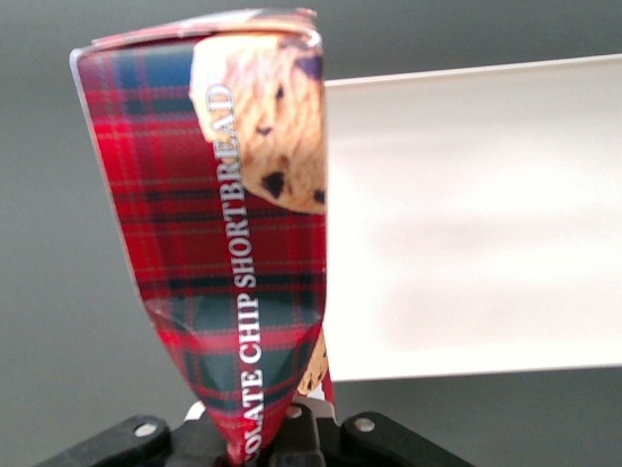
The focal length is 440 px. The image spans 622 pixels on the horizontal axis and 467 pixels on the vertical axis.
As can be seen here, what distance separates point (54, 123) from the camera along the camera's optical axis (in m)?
0.393

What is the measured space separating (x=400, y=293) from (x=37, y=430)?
1.293 ft

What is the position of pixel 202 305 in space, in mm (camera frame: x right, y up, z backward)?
(-23, -15, -90)

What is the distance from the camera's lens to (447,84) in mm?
379

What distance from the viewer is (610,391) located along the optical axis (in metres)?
0.415

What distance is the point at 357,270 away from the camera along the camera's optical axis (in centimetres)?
40.5

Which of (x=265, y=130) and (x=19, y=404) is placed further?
(x=19, y=404)

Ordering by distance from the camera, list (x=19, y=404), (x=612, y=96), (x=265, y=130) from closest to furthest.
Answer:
(x=265, y=130) < (x=612, y=96) < (x=19, y=404)

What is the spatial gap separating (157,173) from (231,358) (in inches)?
1.59

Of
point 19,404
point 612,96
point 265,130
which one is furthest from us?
point 19,404

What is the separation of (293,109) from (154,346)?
398 millimetres

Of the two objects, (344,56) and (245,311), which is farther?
(344,56)

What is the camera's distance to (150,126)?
0.258ft

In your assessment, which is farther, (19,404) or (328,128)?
(19,404)

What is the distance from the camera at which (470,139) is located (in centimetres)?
38.5

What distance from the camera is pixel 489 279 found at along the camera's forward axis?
403 mm

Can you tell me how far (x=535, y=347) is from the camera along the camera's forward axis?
411mm

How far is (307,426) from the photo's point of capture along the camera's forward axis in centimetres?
11.1

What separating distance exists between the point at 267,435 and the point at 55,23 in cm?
42.7

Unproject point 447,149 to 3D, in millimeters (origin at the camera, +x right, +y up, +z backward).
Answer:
(120, 74, -387)

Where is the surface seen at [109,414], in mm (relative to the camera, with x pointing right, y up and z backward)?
(-204, -183, -434)

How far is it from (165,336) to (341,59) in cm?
34.0

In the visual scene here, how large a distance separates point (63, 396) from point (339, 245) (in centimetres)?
31.8
